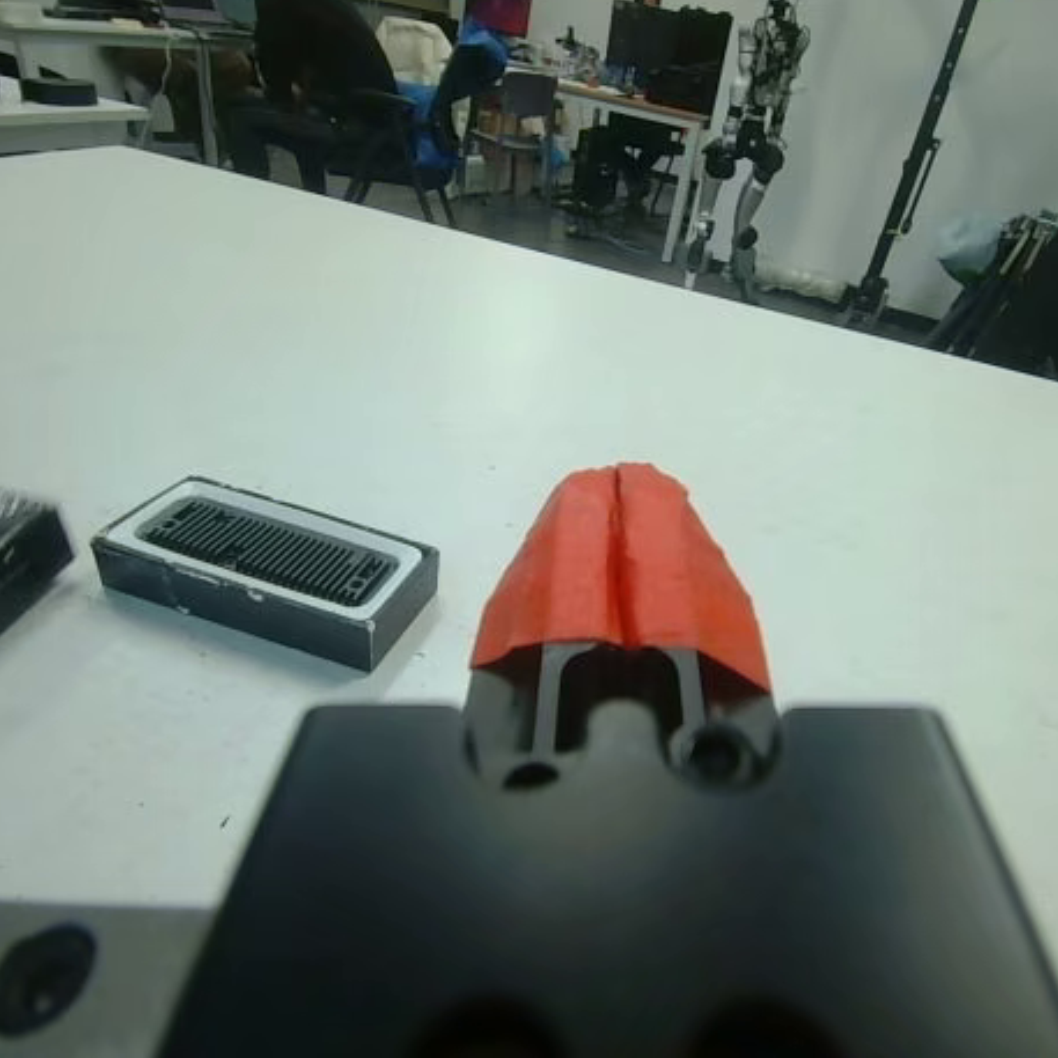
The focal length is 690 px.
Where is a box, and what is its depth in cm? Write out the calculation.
Position in the image: (230, 596)
Edges: (121, 519), (416, 616)
Apparent size = sqrt((416 - 121)^2 + (616 - 519)^2) = 311 px
True size ≈ 10.8 cm
Distance = focal length * true size / apparent size = 690 * 10.8 / 311 = 24.0 cm
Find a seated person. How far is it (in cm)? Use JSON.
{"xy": [311, 52], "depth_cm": 216.8}
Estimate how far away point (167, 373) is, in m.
0.378
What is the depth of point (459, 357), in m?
0.462
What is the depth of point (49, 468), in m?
0.293
